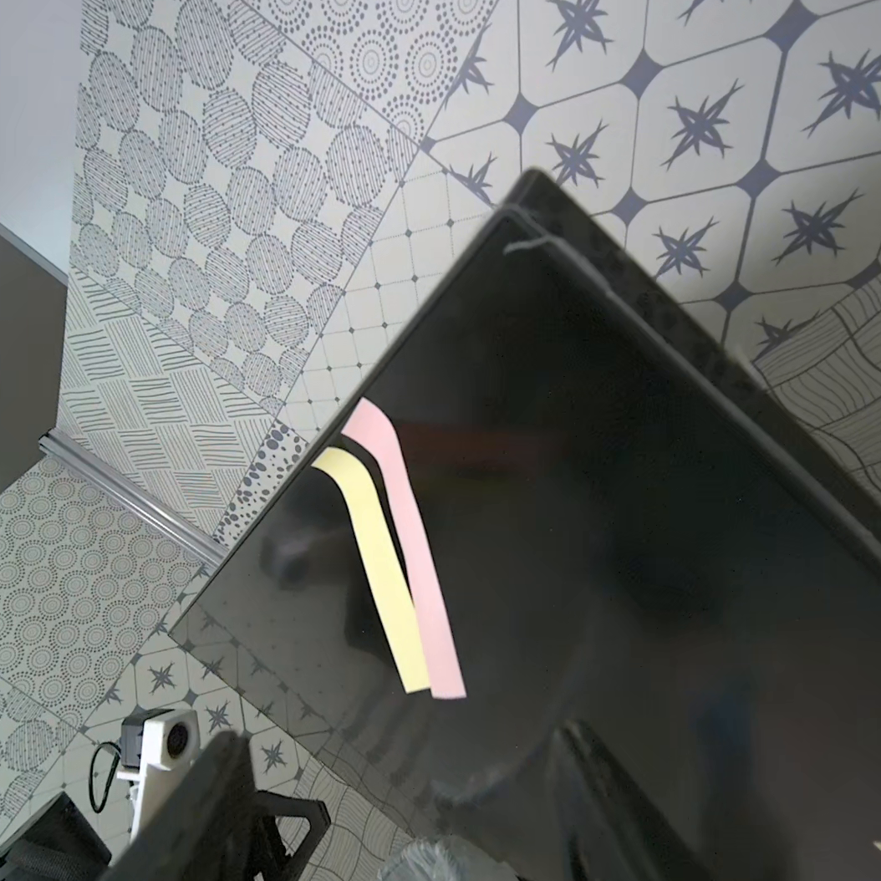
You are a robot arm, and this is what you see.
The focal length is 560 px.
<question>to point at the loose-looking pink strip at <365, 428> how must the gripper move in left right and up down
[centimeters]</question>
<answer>Move 1.0 cm left and 1.8 cm up.</answer>
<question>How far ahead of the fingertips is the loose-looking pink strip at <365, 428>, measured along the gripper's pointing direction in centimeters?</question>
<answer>8.1 cm in the pointing direction.</answer>
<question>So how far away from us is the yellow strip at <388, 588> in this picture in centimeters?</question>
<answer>Roughly 17.1 cm from the viewpoint.</answer>
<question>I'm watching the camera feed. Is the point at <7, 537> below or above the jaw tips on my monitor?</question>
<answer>The point at <7, 537> appears above the jaw tips in the 2D image.</answer>
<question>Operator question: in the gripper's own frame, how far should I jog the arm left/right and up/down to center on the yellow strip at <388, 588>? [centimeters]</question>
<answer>Shift 0.3 cm left and 2.8 cm down.</answer>
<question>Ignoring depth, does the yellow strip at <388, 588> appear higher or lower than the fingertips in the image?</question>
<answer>The yellow strip at <388, 588> is higher in the image.</answer>
